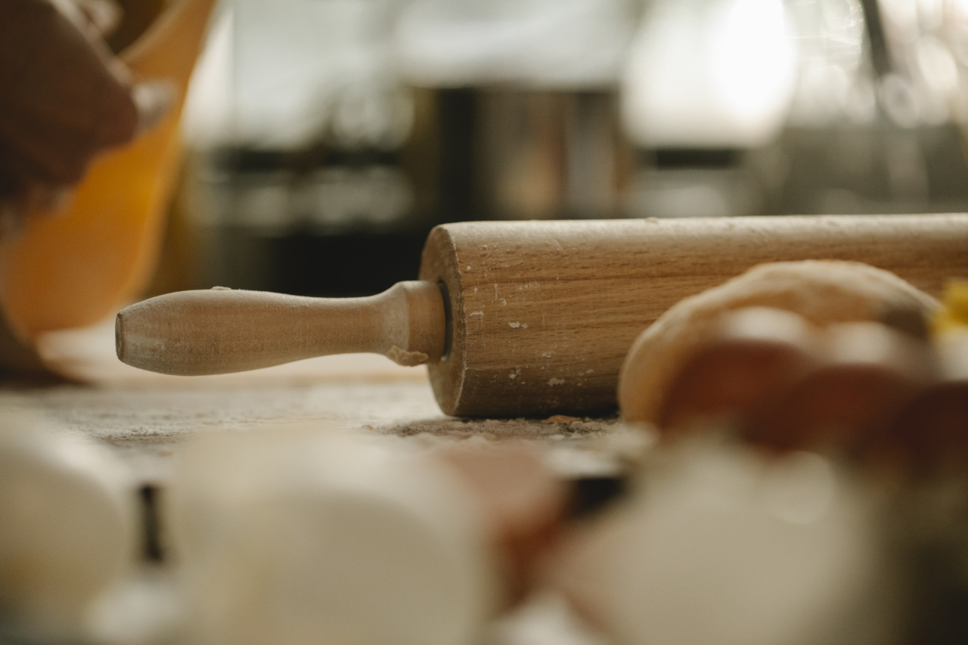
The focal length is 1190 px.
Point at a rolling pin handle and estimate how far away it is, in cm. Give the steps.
Location: (277, 327)
Edges: (117, 336), (445, 321)
Size in pixels = √((445 - 117)² + (336 - 321)²) = 328 px
Real size ≈ 10.7 cm
Distance from the camera = focal length · real size / size in pixels = 1190 · 10.7 / 328 = 38.8 cm
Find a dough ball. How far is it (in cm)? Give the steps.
Location: (758, 289)
Edges: (622, 370), (885, 271)
Size in pixels = √((885 - 622)² + (370 - 271)²) = 281 px
Real size ≈ 7.5 cm
Distance from the camera = focal length · real size / size in pixels = 1190 · 7.5 / 281 = 31.8 cm
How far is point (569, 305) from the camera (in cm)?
42.0
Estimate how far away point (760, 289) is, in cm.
31.8
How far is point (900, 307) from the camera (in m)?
0.304
